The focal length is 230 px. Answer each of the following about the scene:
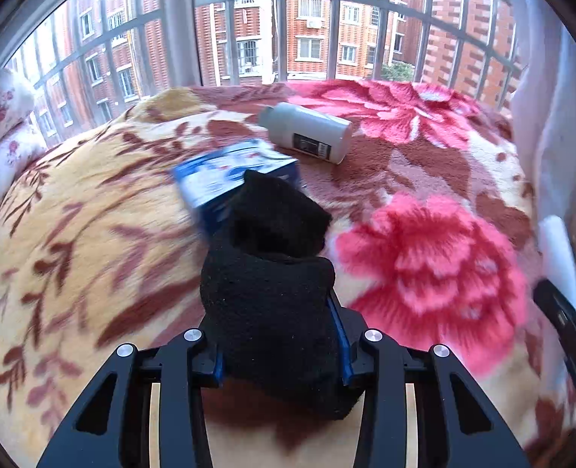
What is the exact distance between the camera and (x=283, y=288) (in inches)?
3.49

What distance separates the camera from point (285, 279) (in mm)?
90

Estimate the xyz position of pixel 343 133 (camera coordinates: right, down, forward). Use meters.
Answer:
(0.051, -0.092, 0.196)

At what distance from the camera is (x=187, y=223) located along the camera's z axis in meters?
0.176

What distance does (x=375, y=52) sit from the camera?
385mm

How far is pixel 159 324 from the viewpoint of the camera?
0.126m

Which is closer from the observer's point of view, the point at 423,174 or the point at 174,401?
the point at 174,401

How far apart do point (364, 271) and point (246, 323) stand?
9.7 cm

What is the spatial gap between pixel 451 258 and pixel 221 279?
173 mm

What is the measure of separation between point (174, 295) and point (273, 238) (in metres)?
0.088

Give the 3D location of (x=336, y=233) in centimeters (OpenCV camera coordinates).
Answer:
(3.6, -0.1, 17.1)

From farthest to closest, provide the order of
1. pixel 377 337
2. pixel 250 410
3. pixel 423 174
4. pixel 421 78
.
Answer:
pixel 421 78 → pixel 423 174 → pixel 250 410 → pixel 377 337

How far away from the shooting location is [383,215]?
182 millimetres

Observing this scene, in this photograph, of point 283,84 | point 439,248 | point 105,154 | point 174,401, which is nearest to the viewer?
point 174,401

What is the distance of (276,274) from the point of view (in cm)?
9.2

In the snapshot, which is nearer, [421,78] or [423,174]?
[423,174]

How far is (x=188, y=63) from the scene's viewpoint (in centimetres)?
30.6

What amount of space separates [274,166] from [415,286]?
4.92 inches

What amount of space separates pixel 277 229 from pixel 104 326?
0.475 ft

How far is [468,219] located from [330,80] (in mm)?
327

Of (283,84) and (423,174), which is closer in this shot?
(423,174)

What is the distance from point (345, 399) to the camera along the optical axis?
0.232 feet

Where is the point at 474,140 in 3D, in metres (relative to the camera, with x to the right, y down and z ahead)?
(0.310, -0.155, 0.272)
